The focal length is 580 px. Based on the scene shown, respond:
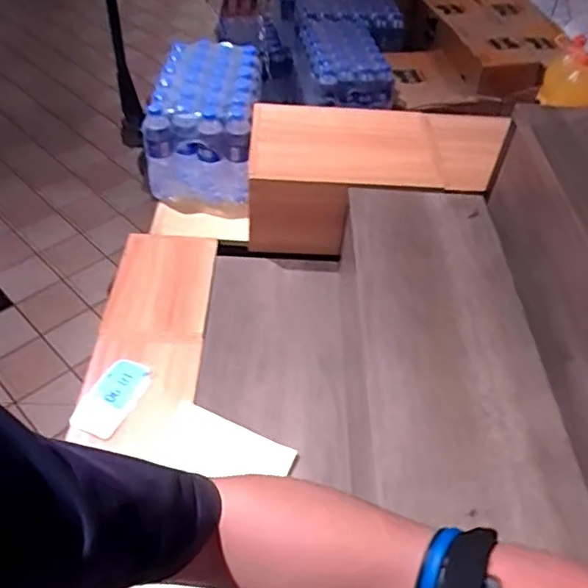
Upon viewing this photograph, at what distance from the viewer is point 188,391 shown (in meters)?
1.028

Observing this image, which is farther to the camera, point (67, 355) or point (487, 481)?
point (67, 355)

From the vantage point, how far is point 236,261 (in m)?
1.299

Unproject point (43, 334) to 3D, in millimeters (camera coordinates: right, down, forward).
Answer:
(-917, 147, 2123)

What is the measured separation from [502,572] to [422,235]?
779 mm

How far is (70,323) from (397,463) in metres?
1.699

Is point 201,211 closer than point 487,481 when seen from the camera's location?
No

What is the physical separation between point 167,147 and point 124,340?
0.484 metres

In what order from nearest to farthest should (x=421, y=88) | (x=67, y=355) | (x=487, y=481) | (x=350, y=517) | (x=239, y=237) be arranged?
1. (x=350, y=517)
2. (x=487, y=481)
3. (x=239, y=237)
4. (x=421, y=88)
5. (x=67, y=355)

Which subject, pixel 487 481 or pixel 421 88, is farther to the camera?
pixel 421 88

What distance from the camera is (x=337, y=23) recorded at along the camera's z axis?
2.039m

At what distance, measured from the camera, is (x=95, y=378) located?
3.579 feet

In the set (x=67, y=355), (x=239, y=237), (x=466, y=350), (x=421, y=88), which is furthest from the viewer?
(x=67, y=355)

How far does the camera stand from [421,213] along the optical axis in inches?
42.04

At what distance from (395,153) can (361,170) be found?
91 mm

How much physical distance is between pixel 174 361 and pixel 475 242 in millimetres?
579

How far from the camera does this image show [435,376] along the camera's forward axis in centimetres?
84.8

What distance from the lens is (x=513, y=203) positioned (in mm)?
983

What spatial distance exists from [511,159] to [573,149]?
0.116 meters

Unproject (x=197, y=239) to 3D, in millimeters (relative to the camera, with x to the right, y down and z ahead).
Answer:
(-222, -124, 1333)

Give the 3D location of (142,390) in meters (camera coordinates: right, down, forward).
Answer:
(-0.274, 0.174, 1.046)

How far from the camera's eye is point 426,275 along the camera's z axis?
0.980m

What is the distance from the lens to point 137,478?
345 mm
